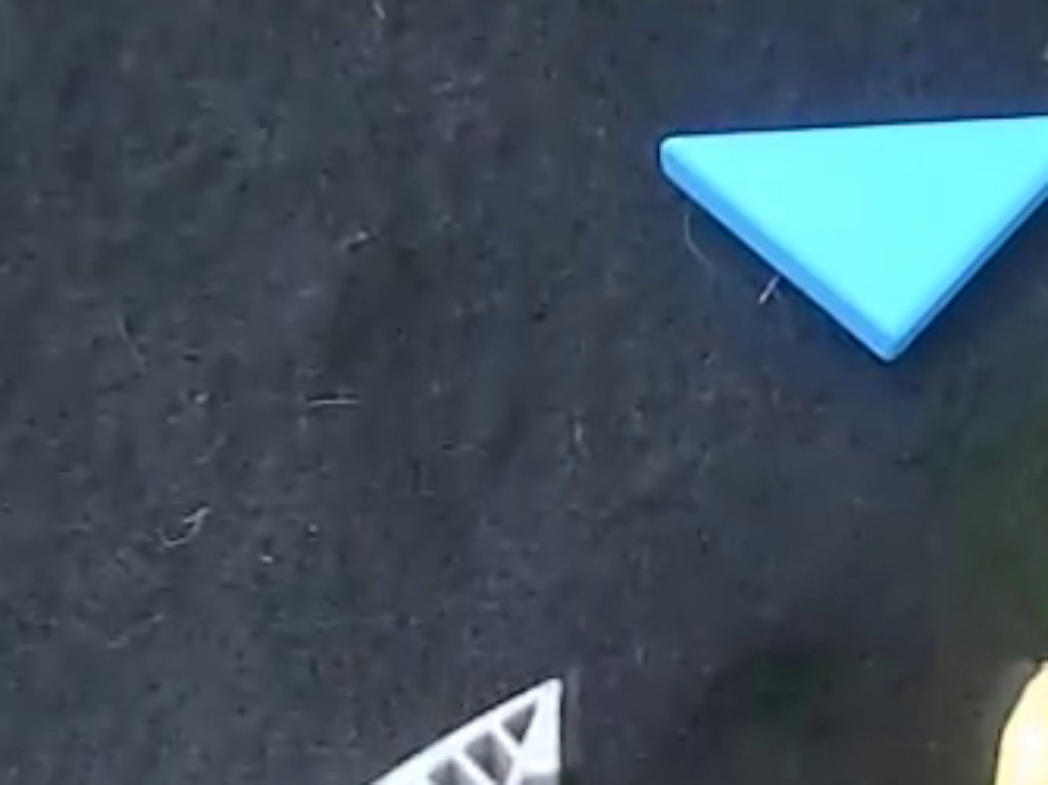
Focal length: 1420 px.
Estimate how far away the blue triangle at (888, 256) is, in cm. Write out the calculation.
Real size ≈ 2.6 cm
Edge pixels: (881, 122), (894, 356)
Apparent size = √((894 − 881)² + (356 − 122)²) = 234 px
Depth = focal length × real size ÷ apparent size = 1420 × 2.6 ÷ 234 = 15.8 cm
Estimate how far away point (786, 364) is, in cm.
15.9
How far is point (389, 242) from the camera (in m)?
0.164
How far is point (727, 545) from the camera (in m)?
0.156
